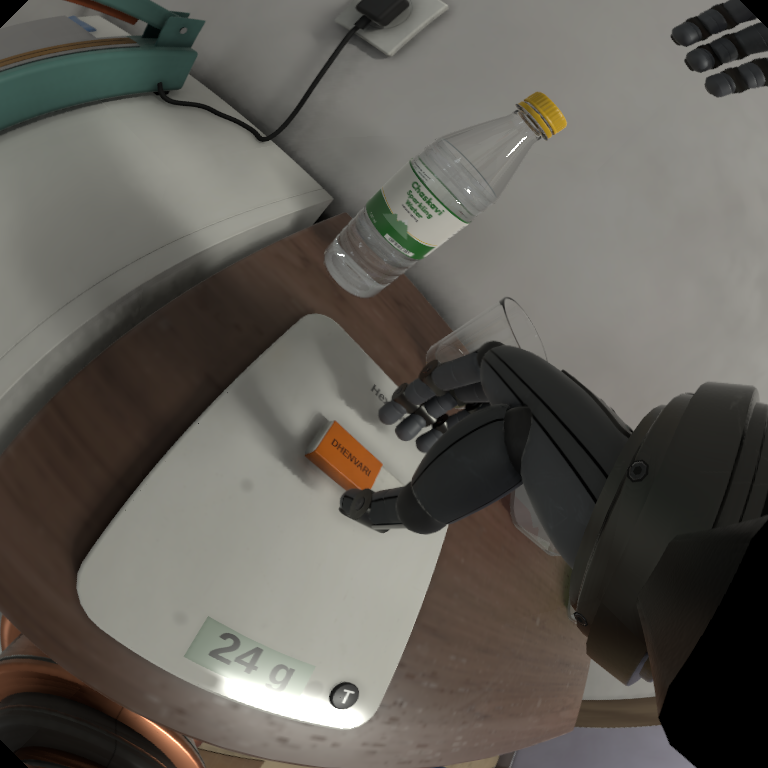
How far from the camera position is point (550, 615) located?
0.953 ft

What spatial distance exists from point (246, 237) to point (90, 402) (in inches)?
6.84

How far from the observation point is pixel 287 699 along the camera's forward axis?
0.296 ft

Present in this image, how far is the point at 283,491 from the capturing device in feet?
0.465

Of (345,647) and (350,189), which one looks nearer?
(345,647)

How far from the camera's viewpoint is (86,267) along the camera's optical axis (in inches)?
4.52

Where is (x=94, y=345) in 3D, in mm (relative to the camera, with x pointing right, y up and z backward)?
(-175, 23, -132)

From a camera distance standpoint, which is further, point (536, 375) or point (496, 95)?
point (496, 95)

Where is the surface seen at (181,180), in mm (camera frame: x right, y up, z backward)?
(-161, 162, -177)

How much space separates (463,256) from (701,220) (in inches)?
10.79

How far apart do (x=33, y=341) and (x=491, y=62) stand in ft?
1.288

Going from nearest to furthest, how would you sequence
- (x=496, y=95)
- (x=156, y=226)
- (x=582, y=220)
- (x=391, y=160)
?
1. (x=156, y=226)
2. (x=496, y=95)
3. (x=582, y=220)
4. (x=391, y=160)

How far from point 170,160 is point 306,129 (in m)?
0.164

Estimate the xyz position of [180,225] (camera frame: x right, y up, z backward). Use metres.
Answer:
(-0.141, 0.110, -0.168)

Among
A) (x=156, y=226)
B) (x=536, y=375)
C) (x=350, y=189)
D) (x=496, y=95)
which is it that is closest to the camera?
(x=536, y=375)

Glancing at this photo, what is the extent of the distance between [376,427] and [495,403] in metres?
0.114

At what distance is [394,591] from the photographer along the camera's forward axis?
157 millimetres

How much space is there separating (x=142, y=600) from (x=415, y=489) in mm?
119

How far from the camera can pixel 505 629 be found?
0.750 feet

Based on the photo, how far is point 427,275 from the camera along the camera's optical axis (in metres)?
0.341

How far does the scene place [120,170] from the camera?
0.139 m

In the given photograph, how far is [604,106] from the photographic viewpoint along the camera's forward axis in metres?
0.152

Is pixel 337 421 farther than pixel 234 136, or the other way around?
pixel 234 136
